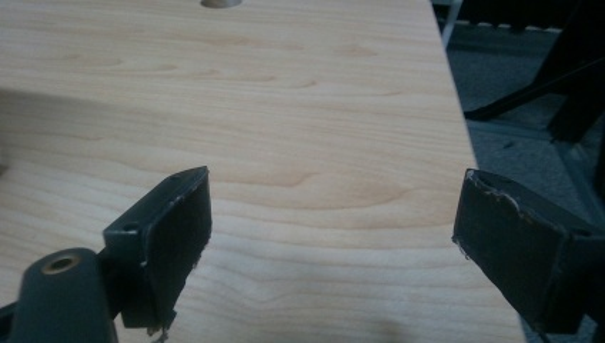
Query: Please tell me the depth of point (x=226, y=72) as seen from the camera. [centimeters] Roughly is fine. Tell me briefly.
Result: In camera coordinates, point (x=226, y=72) has a depth of 25 centimeters.
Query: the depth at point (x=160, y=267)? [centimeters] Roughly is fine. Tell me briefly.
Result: In this image, the depth of point (x=160, y=267) is roughly 7 centimeters.
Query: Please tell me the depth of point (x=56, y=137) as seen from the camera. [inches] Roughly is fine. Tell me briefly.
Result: Point (x=56, y=137) has a depth from the camera of 8 inches.
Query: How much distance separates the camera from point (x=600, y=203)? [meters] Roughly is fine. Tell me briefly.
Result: From the viewpoint of this photo, point (x=600, y=203) is 0.88 meters away.
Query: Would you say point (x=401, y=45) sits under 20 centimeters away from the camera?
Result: no
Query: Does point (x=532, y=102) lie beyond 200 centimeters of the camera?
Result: no
